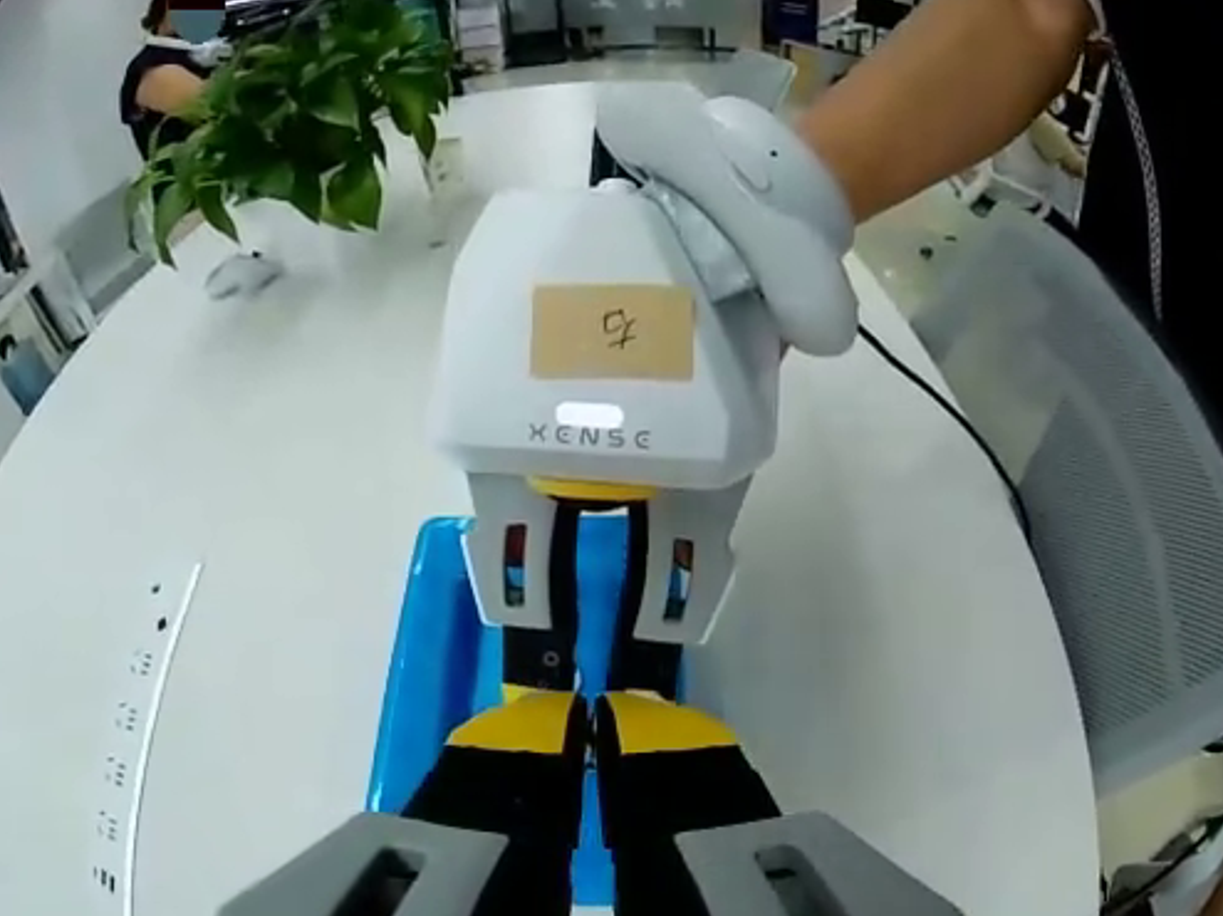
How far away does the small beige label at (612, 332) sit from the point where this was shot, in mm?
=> 79 mm
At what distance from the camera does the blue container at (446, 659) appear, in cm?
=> 24.0 cm
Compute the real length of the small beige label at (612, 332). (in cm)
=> 2.5 cm
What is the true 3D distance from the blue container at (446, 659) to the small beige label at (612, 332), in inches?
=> 8.4 in
